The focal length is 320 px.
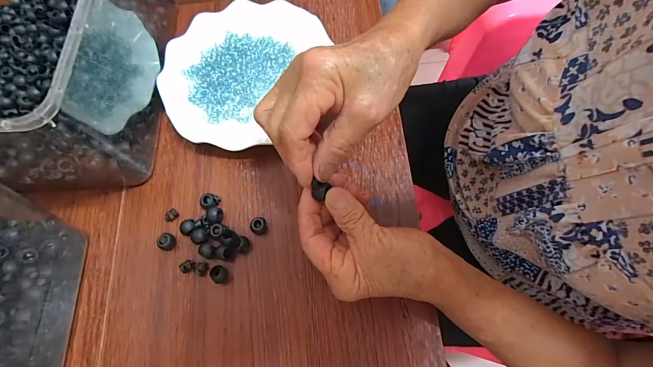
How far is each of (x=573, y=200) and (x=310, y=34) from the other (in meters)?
0.29

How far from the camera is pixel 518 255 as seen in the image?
0.32 meters

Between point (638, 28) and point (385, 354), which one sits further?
point (385, 354)

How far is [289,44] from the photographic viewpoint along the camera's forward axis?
1.187 ft

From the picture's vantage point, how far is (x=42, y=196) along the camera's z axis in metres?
0.31

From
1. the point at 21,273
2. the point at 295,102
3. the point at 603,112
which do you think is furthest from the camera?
the point at 21,273

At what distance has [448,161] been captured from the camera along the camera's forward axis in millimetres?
387

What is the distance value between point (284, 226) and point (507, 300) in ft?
0.63

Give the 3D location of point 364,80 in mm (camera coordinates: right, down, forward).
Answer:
(23, -63, 199)

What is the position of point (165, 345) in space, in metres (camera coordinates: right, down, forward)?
(-0.139, 0.140, 0.266)

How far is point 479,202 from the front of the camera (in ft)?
1.15

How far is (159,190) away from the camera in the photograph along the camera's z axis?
0.32m

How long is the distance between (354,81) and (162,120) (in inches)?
9.67

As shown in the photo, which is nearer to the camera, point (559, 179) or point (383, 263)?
point (383, 263)

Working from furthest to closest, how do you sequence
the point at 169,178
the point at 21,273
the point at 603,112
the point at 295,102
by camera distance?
the point at 169,178
the point at 21,273
the point at 603,112
the point at 295,102

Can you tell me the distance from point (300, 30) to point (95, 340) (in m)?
0.36

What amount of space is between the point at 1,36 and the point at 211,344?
450 millimetres

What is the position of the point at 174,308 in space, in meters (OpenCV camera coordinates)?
(-0.137, 0.112, 0.278)

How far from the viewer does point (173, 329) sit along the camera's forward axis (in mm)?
271

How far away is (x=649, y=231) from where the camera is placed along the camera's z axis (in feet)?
0.64

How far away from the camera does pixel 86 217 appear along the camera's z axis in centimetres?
30.5

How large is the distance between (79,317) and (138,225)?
93mm
